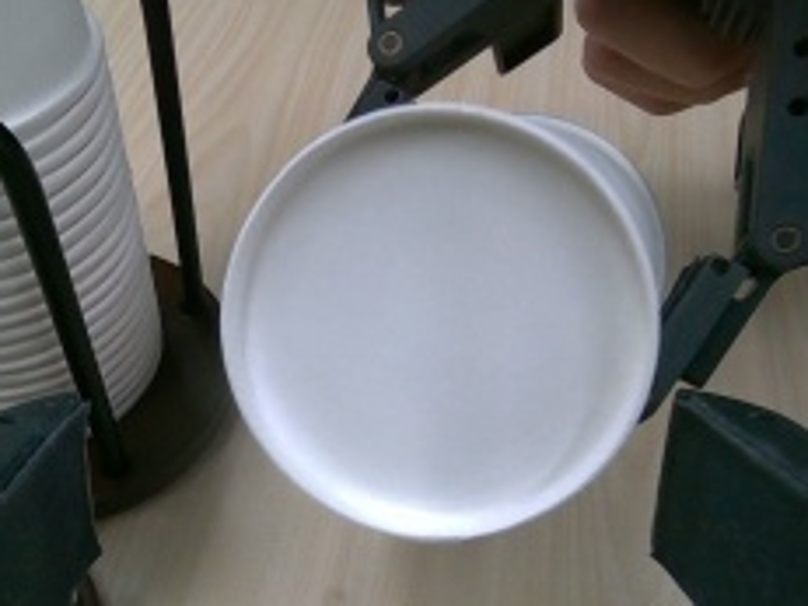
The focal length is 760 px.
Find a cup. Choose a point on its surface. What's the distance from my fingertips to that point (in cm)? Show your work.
Where the fingertips would meet: at (366, 436), depth ≈ 11.4 cm
Cup: at (442, 285), depth ≈ 10.2 cm
Ahead = object depth - fingertip depth = 10.2 - 11.4 = -1.2 cm
Right of the fingertips ≈ 0.9 cm
Down from the fingertips ≈ -2.1 cm
Total distance = √(ahead² + right² + down²) = √((-1.2)² + 0.9² + (-2.1)²) = 2.6 cm
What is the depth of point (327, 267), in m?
0.105
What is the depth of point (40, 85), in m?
0.150
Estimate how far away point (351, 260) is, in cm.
10.4
